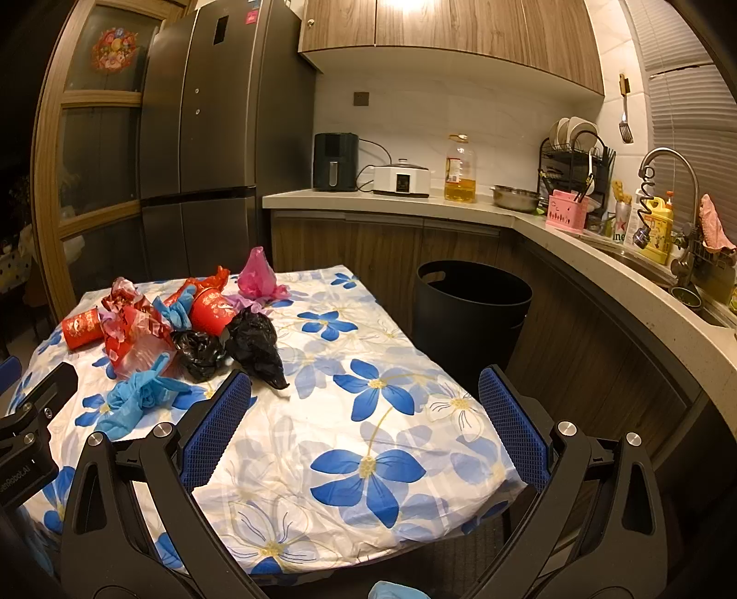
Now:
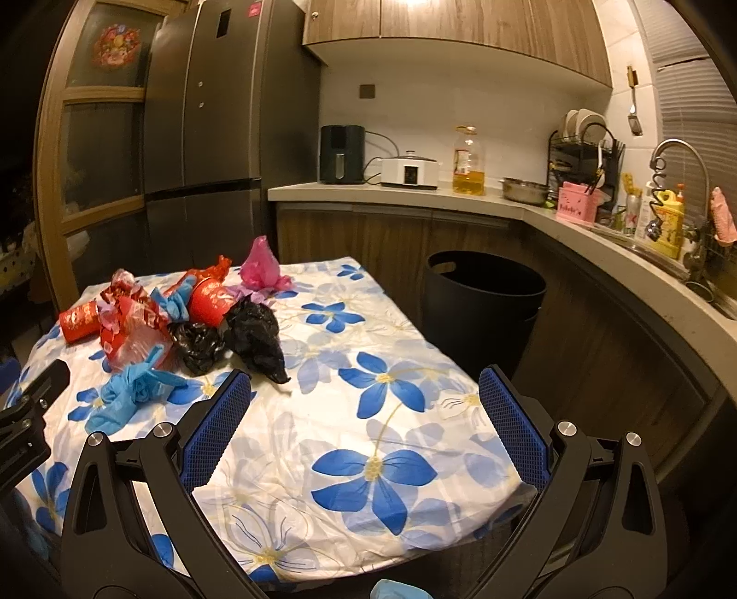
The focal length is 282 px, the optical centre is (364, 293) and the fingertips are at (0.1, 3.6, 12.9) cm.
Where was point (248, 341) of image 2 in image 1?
[250, 350]
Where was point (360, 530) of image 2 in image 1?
[356, 523]
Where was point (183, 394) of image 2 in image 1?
[187, 399]
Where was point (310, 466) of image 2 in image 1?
[308, 465]
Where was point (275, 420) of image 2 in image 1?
[276, 423]
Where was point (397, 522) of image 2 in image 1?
[390, 516]
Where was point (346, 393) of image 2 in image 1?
[340, 398]
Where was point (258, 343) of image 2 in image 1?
[258, 352]
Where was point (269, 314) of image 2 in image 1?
[267, 323]
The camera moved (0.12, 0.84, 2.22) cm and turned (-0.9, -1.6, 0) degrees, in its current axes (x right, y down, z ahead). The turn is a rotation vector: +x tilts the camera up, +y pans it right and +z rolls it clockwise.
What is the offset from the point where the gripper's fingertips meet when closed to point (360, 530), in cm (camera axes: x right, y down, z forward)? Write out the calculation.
Match in image 1: (356, 523)
Lens distortion: too large to triangulate
Depth by eye: about 16.2 cm
Right of the camera: about -0.3 cm
Down from the camera: about 18.7 cm
Offset = (right, down, depth) - fingertips = (-0.3, 18.7, 16.2) - (0.1, 3.6, 12.9) = (-0.4, 15.1, 3.3) cm
Is that point where the fingertips would close? no
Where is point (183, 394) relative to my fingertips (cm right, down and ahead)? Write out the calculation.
Match in image 1: (187, 399)
Lens distortion: noticeable, but triangulation still works here
Without the rotation = (187, 399) rotated by (0.9, 1.6, 0) degrees = (199, 392)
Parallax in x = 199 - 183 = 16 px
Pixels from centre = 199 - 364 = -165 px
Depth = (focal length * move right - pixels from centre * move ahead) / parallax = (282 * 0.12 - (-165) * 2.22) / 16 = (33.84 - (-366.3)) / 16 = 400.14 / 16 = 25.0 cm
Right of the camera: about -20.2 cm
Down from the camera: about 11.3 cm
Offset = (right, down, depth) - fingertips = (-20.2, 11.3, 25.0) - (0.1, 3.6, 12.9) = (-20.3, 7.7, 12.1) cm
Is that point where the fingertips would close? no
